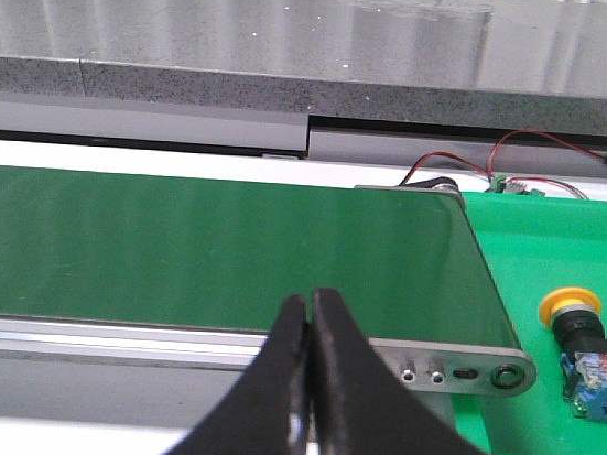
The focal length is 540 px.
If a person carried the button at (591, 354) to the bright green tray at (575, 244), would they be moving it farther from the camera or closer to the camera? farther
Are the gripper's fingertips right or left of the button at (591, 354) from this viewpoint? left
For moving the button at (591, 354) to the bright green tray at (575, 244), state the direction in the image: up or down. up
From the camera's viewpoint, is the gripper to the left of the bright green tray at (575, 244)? yep
